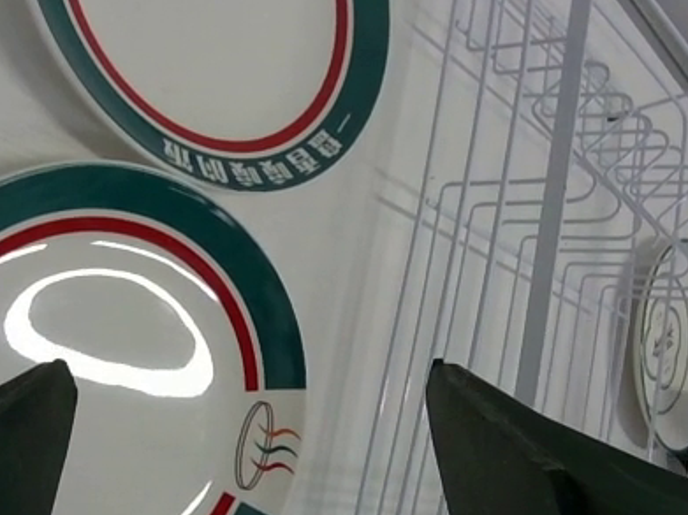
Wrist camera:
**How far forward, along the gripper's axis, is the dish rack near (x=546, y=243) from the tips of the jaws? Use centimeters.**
12 centimeters

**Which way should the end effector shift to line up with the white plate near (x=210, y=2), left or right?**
left

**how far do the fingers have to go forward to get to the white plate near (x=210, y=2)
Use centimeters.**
22 centimeters

